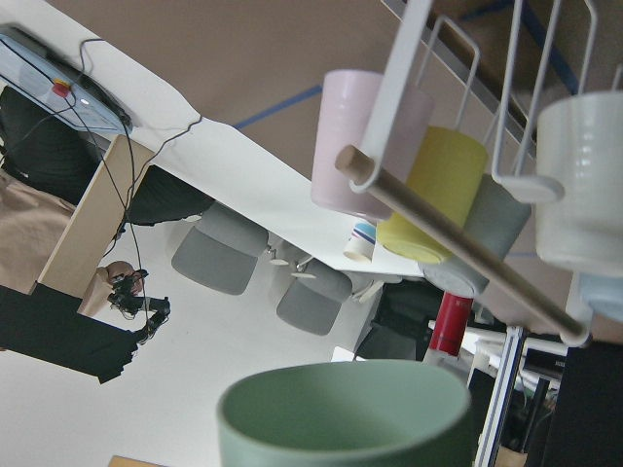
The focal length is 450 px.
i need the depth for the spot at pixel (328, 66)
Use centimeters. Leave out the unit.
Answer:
42.9
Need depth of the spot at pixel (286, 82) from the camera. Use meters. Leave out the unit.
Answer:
0.475
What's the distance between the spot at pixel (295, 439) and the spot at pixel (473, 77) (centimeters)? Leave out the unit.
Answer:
29.6
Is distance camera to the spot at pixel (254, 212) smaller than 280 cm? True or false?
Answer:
true
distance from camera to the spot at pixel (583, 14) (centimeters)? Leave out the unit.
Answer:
28.9
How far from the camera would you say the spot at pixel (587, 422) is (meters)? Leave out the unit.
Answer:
0.937
